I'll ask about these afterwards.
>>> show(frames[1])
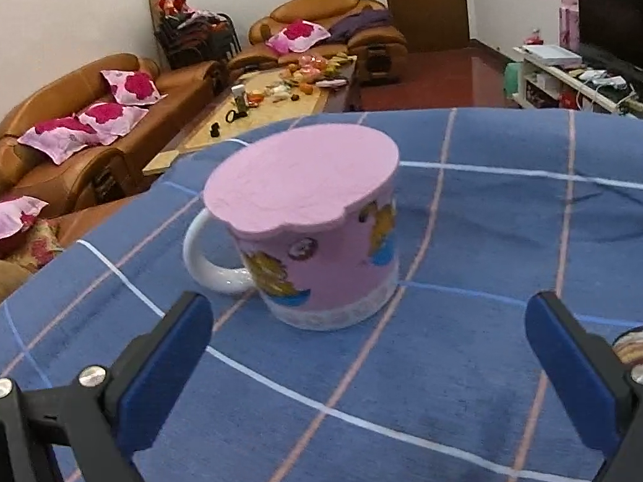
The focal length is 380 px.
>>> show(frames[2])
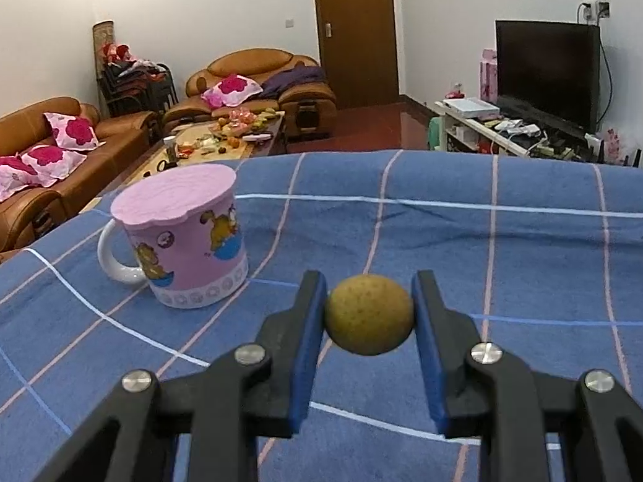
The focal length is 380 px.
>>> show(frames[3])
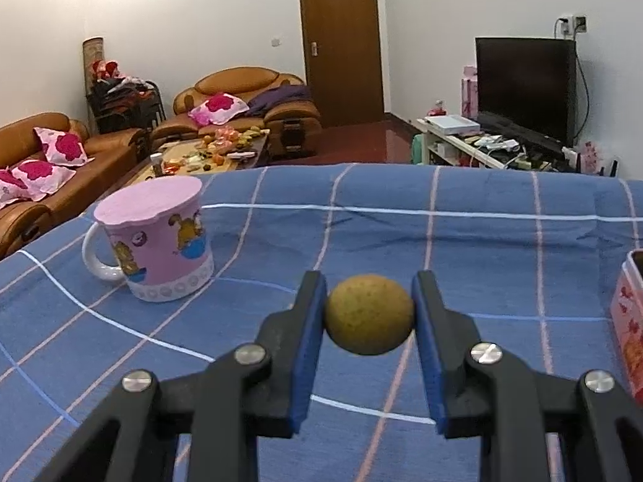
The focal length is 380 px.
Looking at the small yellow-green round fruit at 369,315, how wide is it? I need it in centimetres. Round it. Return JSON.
{"estimate_cm": 3}
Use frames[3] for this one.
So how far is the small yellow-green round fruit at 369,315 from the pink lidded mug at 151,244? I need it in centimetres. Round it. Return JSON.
{"estimate_cm": 23}
